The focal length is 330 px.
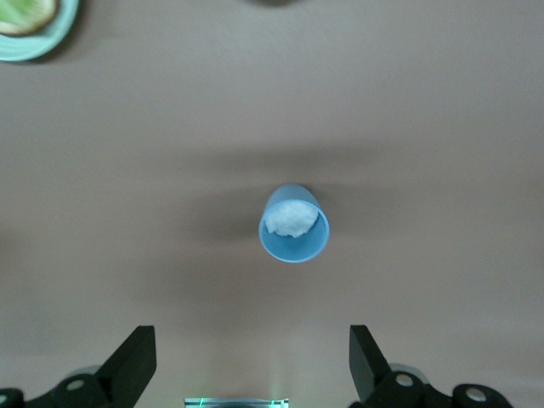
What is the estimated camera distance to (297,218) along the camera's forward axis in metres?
0.446

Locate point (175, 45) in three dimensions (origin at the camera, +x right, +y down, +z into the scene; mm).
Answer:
(-120, -197, 397)

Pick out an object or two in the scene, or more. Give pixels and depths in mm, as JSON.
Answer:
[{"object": "green plate", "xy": [35, 37], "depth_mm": 386}, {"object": "greyer blue cup", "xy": [293, 224], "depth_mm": 449}]

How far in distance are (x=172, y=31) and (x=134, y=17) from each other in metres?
0.047

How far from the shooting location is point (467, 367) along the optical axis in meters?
0.580

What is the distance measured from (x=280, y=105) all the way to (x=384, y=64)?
0.451 feet

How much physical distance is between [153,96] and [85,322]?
0.399 meters

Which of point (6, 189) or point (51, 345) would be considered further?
point (51, 345)

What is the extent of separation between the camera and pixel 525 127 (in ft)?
1.403

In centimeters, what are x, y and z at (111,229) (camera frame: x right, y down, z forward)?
(-24.3, 3.3, 48.8)

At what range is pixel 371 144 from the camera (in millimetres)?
438

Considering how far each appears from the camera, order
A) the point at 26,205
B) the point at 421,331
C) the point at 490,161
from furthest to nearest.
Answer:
the point at 421,331
the point at 26,205
the point at 490,161

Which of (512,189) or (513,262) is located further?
(513,262)

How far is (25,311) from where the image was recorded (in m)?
0.547

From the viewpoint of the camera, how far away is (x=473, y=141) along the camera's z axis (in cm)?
43.5

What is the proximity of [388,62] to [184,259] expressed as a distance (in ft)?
1.291

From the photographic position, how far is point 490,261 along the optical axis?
1.643 feet

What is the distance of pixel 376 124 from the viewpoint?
42.9cm
